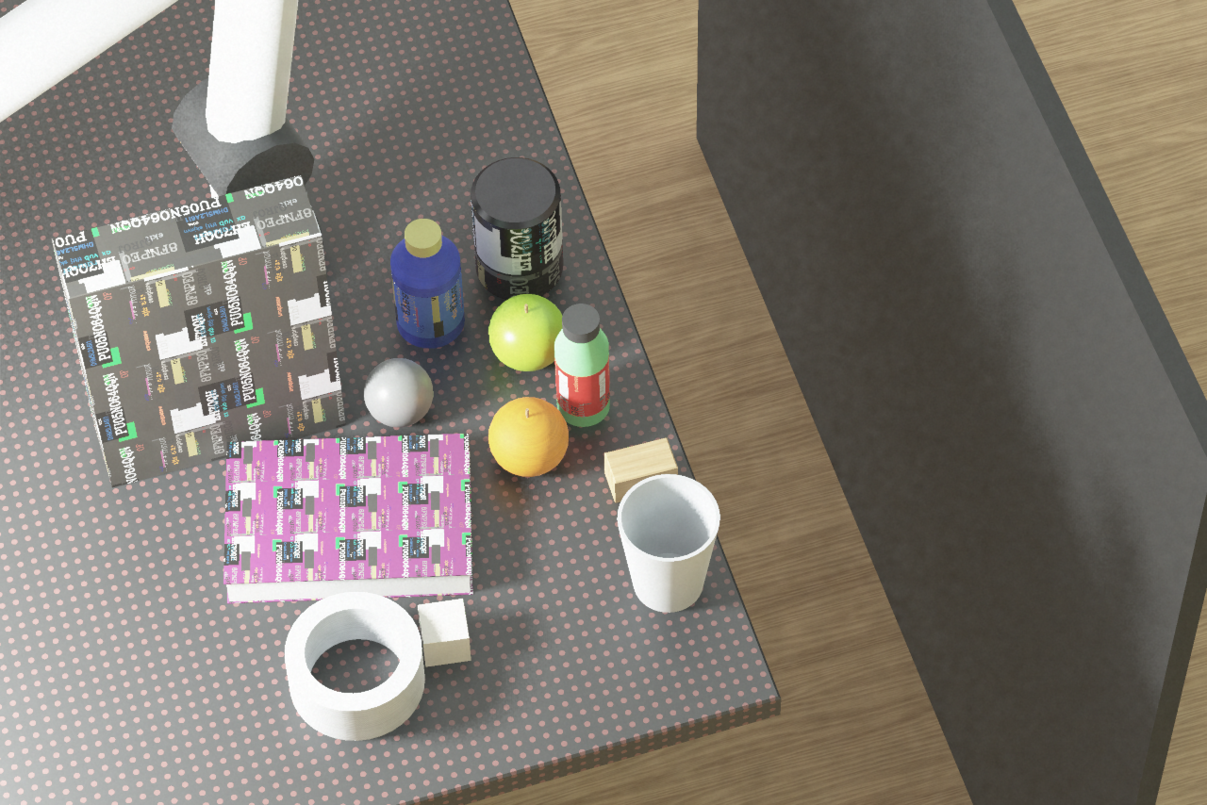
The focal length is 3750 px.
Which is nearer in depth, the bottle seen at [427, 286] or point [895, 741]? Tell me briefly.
The bottle seen at [427, 286] is nearer the lens.

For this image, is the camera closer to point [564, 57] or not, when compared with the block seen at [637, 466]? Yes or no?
no

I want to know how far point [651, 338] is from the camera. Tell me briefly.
It's about 4.23 m away.

